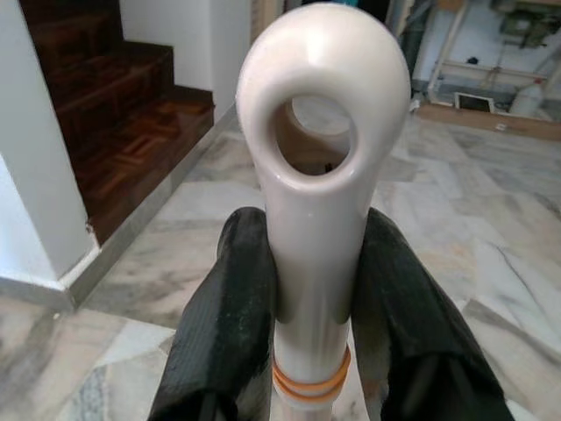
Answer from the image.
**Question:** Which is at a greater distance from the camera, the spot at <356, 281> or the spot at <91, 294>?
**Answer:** spot at <91, 294>

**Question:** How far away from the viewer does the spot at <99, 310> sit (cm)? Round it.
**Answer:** 92

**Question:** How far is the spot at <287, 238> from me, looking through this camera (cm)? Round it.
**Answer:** 7

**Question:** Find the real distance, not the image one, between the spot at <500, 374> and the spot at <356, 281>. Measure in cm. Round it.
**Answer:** 101

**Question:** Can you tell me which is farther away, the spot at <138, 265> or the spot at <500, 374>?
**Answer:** spot at <138, 265>

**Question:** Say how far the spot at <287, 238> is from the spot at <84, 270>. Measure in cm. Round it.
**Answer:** 99

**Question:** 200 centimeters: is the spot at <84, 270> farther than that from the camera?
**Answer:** No

